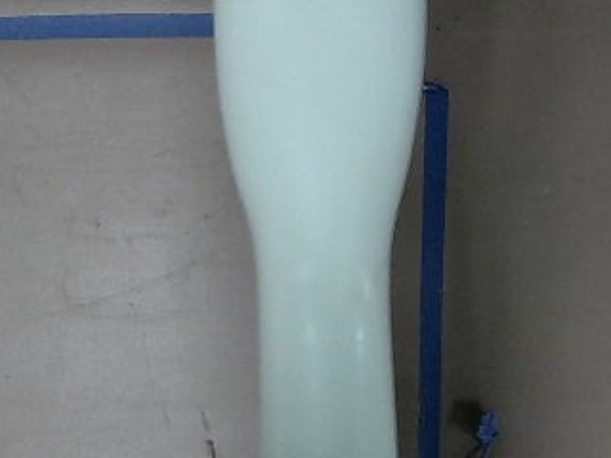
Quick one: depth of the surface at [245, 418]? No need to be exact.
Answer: 414 mm
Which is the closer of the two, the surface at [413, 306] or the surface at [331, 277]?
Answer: the surface at [331, 277]
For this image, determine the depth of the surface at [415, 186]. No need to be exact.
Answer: 396 mm
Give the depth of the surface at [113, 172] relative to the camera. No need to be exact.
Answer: 393 mm
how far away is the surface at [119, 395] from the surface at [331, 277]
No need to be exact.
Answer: 291 mm
